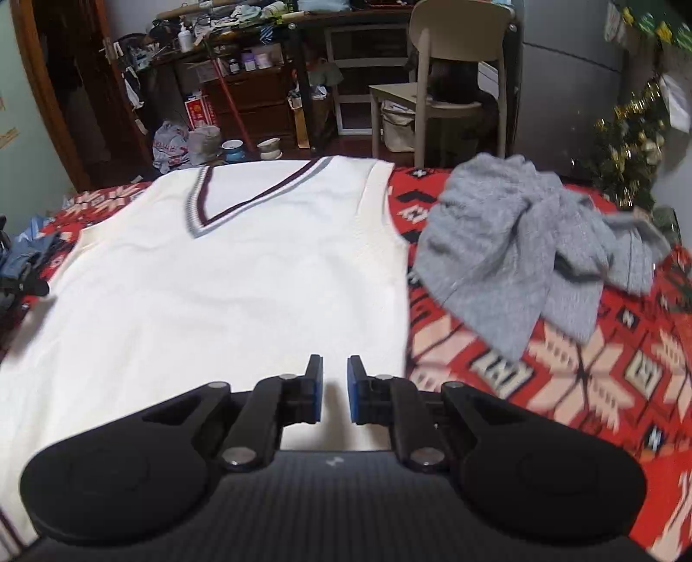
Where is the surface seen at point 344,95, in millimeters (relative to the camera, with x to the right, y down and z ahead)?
(56, -1021, 1520)

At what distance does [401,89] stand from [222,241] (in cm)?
89.7

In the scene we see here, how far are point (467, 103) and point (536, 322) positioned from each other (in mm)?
855

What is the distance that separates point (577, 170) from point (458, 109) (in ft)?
2.616

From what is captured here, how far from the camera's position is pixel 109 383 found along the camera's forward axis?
0.198 metres

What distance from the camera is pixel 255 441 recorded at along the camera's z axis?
6.0 cm

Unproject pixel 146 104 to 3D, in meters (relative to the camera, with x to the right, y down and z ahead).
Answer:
(-1.203, -1.164, 1.569)

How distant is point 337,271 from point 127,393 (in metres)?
0.187

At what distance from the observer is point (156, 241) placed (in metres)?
0.319

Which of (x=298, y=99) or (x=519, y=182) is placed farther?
(x=298, y=99)

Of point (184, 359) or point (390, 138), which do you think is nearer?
point (184, 359)

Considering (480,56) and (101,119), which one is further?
(101,119)

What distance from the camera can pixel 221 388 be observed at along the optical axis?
8.4cm

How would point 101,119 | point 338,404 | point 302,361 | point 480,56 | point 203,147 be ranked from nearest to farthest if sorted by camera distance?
point 338,404, point 302,361, point 480,56, point 203,147, point 101,119

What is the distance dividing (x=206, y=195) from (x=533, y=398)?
39.9cm

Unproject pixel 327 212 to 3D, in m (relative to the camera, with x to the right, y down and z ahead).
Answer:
(-0.006, -0.069, 0.303)

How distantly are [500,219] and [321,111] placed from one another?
5.018 feet

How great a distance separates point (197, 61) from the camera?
1372mm

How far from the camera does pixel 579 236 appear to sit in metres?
0.188

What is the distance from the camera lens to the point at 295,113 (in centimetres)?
147.7

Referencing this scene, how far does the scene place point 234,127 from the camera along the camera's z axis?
1.593 meters

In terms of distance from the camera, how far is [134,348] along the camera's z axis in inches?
8.65

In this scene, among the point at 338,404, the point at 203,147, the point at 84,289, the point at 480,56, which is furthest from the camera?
the point at 203,147
